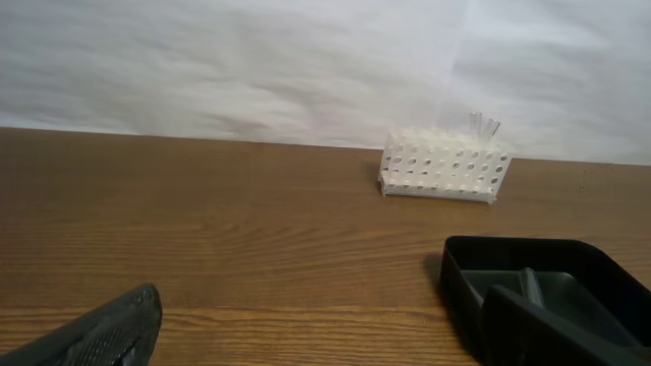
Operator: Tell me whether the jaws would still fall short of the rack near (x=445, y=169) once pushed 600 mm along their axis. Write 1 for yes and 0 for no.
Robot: 0
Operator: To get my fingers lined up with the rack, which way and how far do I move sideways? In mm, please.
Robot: 162 mm to the right.
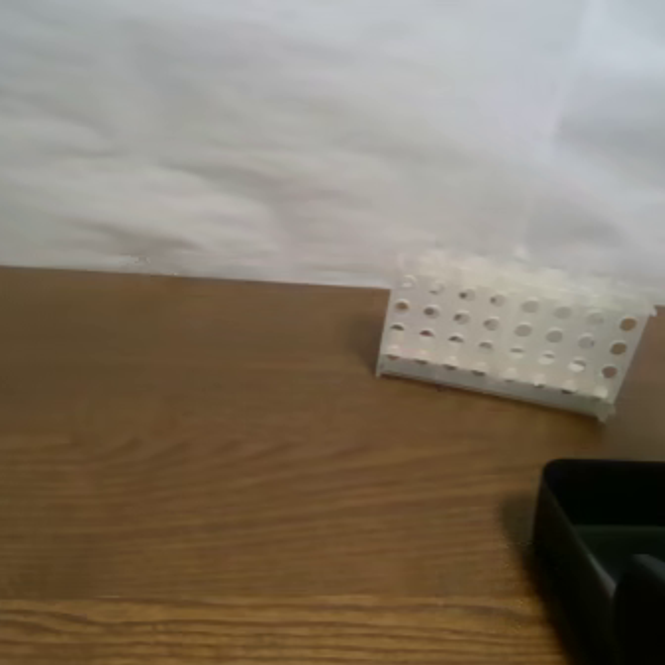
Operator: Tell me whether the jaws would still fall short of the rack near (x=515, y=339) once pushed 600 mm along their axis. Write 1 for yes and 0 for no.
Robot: 0
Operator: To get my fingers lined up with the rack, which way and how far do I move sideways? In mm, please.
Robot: 143 mm to the right.
